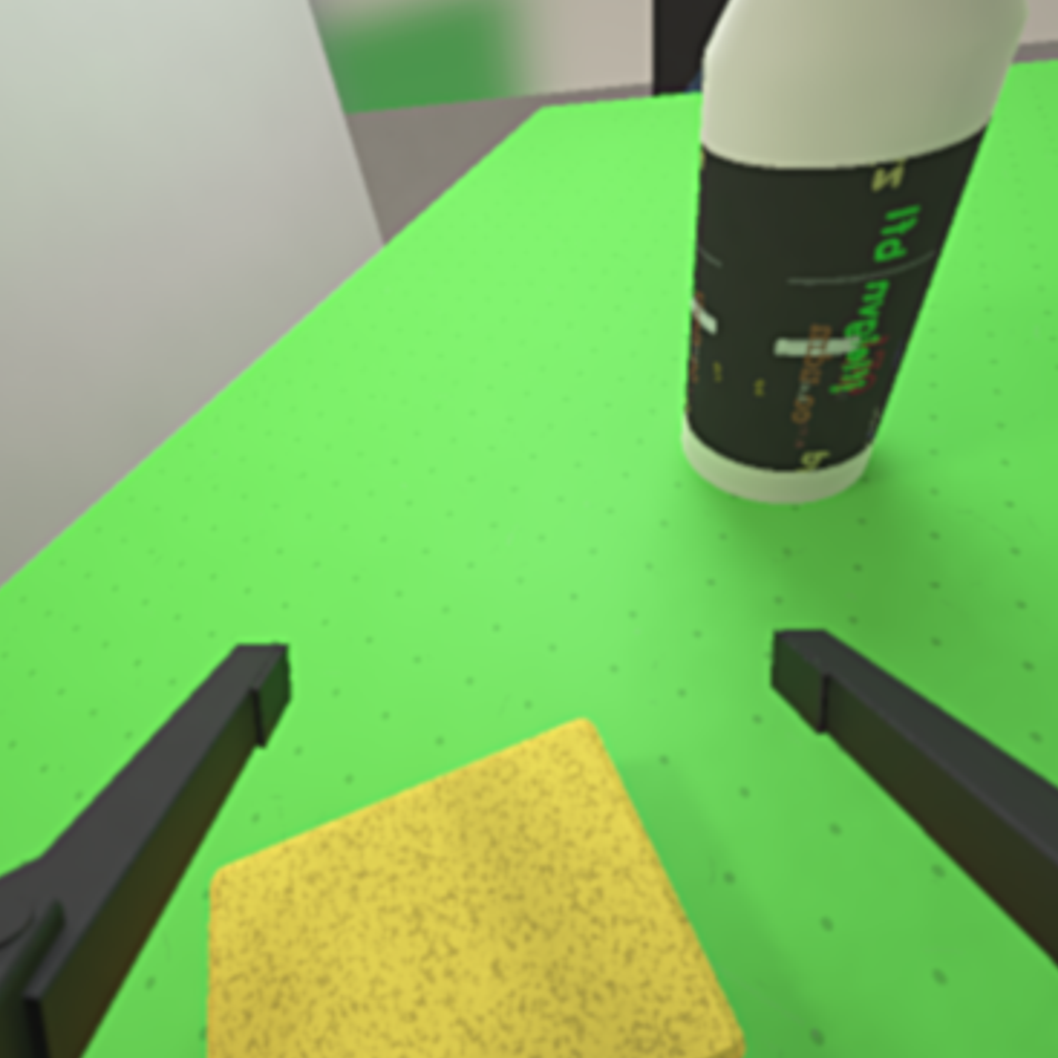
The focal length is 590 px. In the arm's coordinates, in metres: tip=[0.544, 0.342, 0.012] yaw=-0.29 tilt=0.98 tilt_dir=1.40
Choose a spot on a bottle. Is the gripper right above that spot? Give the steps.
Bottle: pixel (854, 82)
Where the gripper would land if it went straight down: (550, 740)
Error right in the image: about 0.081 m
Error up in the image: about 0.085 m
Image right, in the arm's axes = (cos(yaw), sin(yaw)) = (cos(-0.29), sin(-0.29)) = (0.958, -0.286)
Image up, in the arm's axes = (-sin(yaw), cos(yaw)) = (0.286, 0.958)
Move = error right * image right + error up * image up = 0.081 * (0.958, -0.286) + 0.085 * (0.286, 0.958) = (0.102, 0.058) m
Target = tip + move = (0.544, 0.342) + (0.102, 0.058) = (0.646, 0.400) m
Distance to move = sqrt(0.102^2 + 0.058^2) = 0.117 m
Lined up (within 0.02 m)? 0.117 >= 0.02, so no
